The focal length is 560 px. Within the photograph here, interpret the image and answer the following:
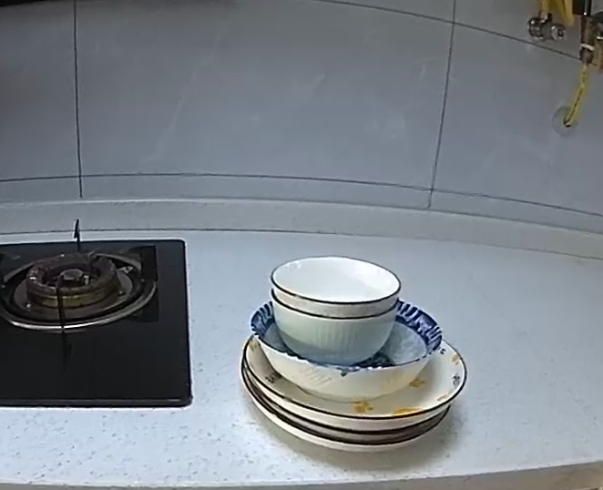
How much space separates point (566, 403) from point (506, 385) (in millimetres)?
76

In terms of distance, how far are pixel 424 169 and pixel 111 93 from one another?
1.757 ft

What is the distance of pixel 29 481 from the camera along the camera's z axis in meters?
0.371

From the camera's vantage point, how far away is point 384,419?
0.419 meters

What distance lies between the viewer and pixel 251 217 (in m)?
0.930

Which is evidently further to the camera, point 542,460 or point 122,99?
point 122,99

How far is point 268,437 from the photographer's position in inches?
18.23

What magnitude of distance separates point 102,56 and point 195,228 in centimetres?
32.1

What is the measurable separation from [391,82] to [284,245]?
1.079 feet

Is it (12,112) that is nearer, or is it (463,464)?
(463,464)

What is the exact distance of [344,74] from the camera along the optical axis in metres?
0.883

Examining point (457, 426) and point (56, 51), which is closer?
point (457, 426)

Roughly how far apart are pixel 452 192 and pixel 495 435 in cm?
57.5

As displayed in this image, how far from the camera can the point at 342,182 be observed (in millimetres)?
952

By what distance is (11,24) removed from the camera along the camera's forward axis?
2.430 feet

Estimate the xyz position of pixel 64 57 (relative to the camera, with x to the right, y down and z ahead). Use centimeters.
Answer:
(-34.8, -30.6, 78.1)

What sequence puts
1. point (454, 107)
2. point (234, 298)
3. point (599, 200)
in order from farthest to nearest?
point (599, 200)
point (454, 107)
point (234, 298)

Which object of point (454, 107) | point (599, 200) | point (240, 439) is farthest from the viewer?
point (599, 200)

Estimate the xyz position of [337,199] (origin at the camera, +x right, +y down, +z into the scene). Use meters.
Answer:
(0.063, -0.078, 0.964)

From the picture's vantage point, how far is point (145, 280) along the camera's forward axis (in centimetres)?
70.4

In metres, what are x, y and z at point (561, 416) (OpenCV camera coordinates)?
(0.292, 0.170, 0.547)

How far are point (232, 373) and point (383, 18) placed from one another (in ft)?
2.056

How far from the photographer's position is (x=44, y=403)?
45.8 cm
